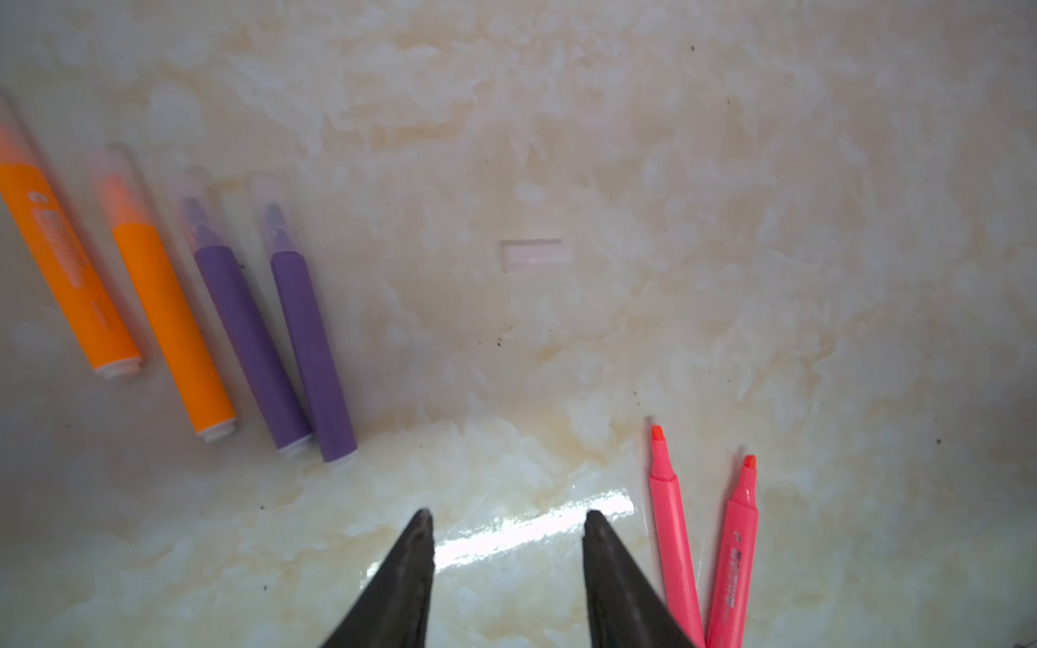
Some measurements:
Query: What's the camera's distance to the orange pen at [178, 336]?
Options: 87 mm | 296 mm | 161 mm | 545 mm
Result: 161 mm
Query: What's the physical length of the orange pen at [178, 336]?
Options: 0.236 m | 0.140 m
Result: 0.140 m
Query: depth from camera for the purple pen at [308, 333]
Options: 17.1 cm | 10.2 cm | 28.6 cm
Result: 17.1 cm
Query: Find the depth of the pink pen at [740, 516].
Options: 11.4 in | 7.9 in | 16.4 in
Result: 7.9 in
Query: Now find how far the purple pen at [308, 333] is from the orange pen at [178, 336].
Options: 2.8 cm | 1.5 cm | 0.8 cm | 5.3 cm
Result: 5.3 cm
